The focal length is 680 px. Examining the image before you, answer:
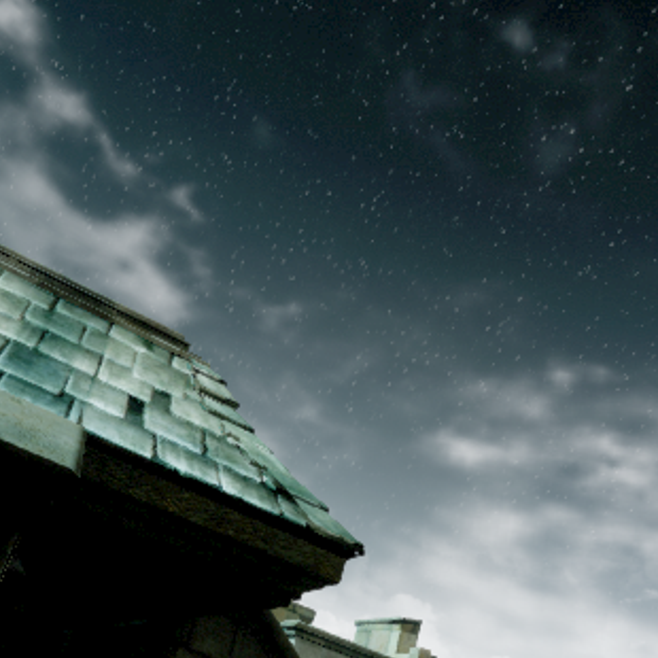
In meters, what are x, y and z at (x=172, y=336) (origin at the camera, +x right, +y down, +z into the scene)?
(-1.34, 0.08, 5.64)

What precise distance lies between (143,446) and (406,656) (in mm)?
15617

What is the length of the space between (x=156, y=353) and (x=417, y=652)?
14938mm

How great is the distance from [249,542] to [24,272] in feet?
8.97

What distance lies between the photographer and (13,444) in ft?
9.16

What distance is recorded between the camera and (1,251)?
5.18 metres

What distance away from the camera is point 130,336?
17.0ft

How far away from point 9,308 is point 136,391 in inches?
41.3

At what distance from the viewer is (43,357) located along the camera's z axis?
13.9ft

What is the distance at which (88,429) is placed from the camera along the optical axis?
367 centimetres

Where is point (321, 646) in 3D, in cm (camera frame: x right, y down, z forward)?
(-21, 742, 1503)

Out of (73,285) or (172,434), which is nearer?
(172,434)

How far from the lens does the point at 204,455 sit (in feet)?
14.0

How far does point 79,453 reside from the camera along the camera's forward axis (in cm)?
318

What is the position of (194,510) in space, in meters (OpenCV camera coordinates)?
(-0.81, 1.08, 3.85)

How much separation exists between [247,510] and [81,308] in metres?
2.20

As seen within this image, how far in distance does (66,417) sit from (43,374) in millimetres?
502

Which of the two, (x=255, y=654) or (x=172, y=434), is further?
(x=255, y=654)

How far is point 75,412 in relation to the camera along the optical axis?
378 centimetres

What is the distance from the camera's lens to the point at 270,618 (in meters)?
5.68
